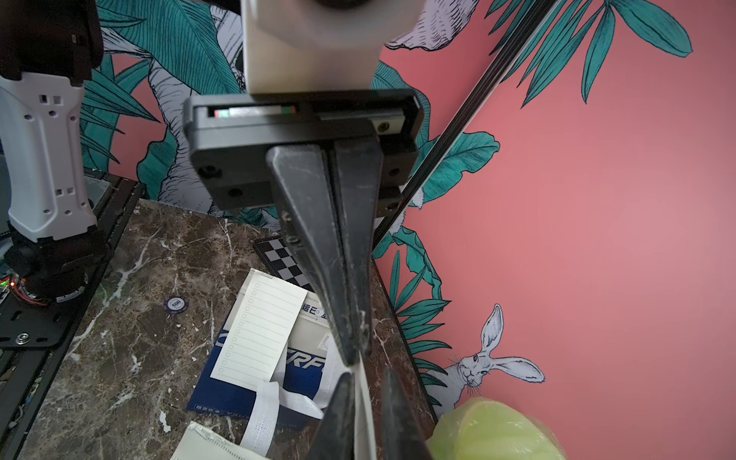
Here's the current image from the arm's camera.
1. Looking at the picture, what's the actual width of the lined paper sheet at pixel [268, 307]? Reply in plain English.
About 0.070m across.
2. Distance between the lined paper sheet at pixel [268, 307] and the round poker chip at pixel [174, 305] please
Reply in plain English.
It comes to 0.302m.
